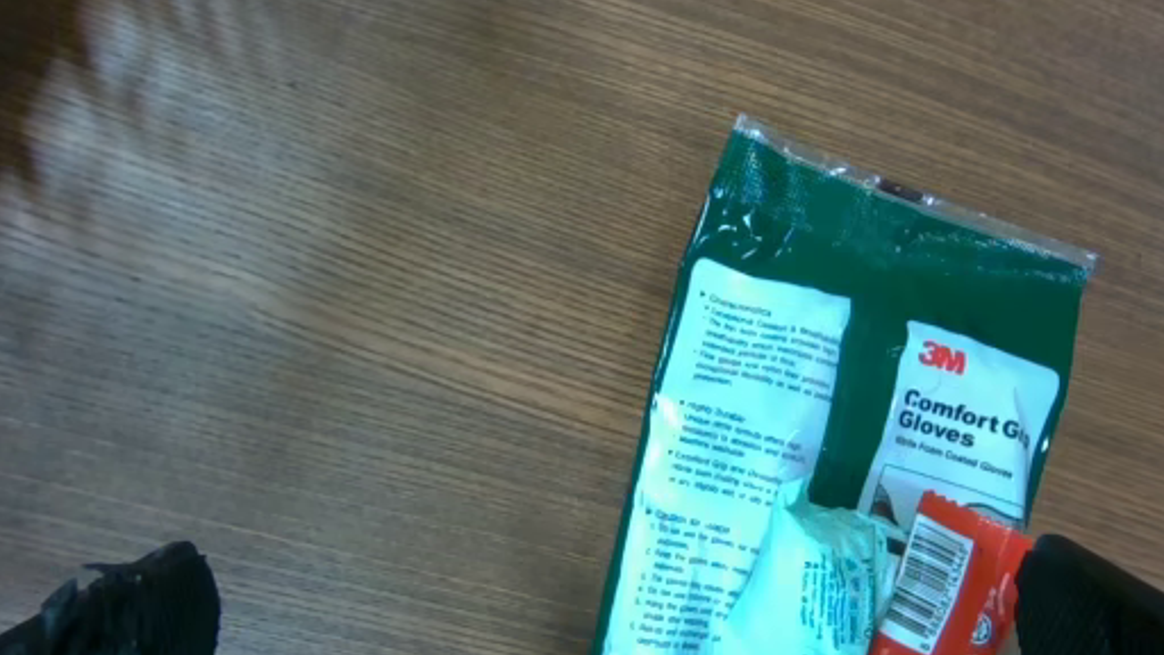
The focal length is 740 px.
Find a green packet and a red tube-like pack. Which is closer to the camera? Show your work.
Green packet: at (862, 374), depth ~ 23.0 cm
Red tube-like pack: at (953, 606), depth ~ 18.8 cm
Compare the depths: 18.8 < 23.0
Closer: red tube-like pack
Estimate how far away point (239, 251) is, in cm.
21.9
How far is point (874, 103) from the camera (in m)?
0.26
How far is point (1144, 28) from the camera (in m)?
0.28
